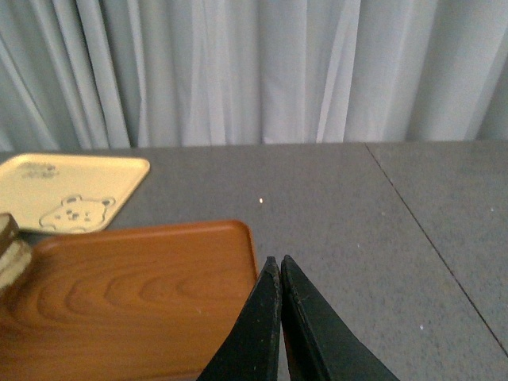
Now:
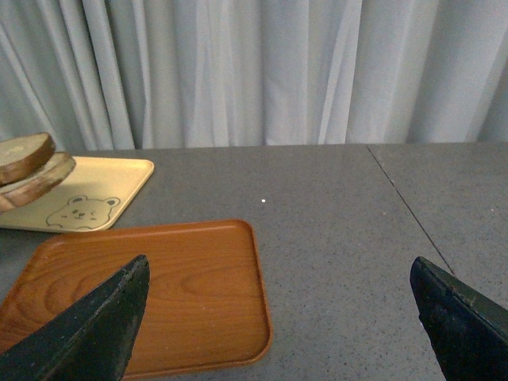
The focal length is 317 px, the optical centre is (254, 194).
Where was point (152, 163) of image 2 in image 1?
[147, 162]
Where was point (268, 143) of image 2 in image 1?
[266, 141]
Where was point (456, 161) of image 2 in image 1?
[456, 160]
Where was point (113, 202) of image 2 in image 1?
[108, 202]
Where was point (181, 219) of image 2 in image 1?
[177, 220]
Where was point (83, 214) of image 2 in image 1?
[77, 215]
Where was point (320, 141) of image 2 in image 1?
[318, 139]
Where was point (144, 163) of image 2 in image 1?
[140, 162]
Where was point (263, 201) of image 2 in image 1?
[261, 201]
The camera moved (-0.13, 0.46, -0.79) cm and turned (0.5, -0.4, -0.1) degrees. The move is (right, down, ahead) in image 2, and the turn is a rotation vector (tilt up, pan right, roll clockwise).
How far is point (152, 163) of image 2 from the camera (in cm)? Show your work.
Match in image 1: (147, 162)
Lens distortion: small
With the camera's turn undone = (147, 162) rotated by (-0.5, 0.4, 0.1) degrees = (150, 165)
Shift in x = 150 - 152 = -2 px, too small to triangulate
Estimated depth ≈ 63.2 cm
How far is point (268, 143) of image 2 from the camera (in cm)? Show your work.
Match in image 1: (266, 141)
Lens distortion: small
With the camera's turn undone = (266, 141) rotated by (-0.5, 0.4, 0.1) degrees = (268, 144)
Shift in y = 144 - 143 = 1 px, too small to triangulate
Estimated depth ≈ 71.7 cm
